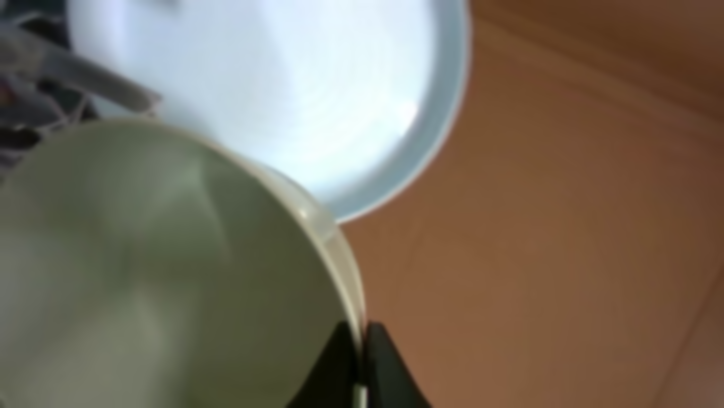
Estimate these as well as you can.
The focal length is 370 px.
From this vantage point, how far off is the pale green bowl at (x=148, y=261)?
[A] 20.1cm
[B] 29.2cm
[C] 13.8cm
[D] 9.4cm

C

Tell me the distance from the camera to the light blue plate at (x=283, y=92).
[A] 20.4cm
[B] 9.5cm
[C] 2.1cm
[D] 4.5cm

A

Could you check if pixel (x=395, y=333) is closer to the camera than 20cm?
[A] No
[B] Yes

A

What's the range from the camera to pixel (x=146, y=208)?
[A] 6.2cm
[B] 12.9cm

B

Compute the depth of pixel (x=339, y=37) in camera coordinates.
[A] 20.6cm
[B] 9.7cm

A

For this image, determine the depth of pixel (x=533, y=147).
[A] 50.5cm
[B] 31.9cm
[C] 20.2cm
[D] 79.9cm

A

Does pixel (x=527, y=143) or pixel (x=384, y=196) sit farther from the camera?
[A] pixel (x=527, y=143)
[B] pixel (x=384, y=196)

A

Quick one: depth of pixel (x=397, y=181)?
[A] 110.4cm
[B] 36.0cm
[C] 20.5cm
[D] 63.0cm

C

